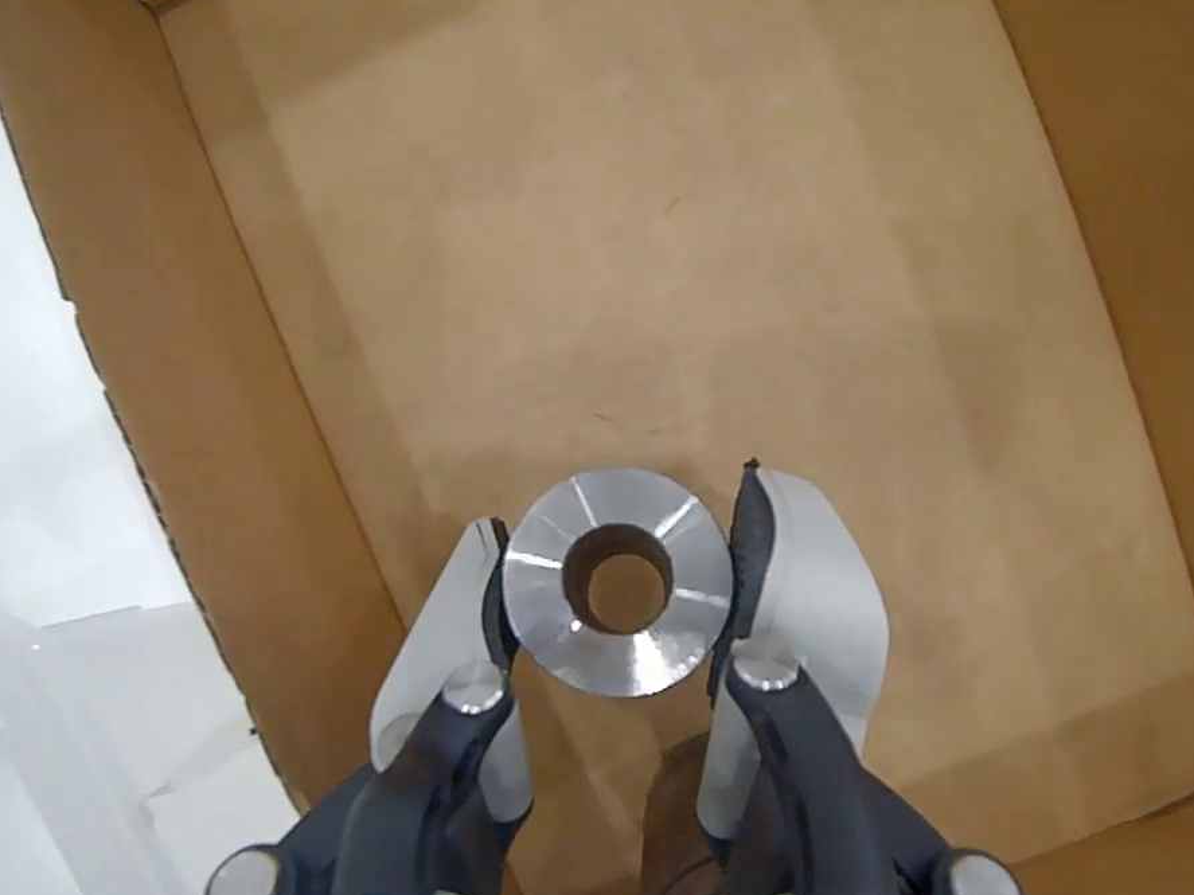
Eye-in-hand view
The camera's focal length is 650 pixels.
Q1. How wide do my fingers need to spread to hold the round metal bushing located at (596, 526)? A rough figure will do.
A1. roughly 4 centimeters

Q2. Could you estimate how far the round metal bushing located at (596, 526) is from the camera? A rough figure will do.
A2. The camera is 11 centimeters from the round metal bushing located at (596, 526).

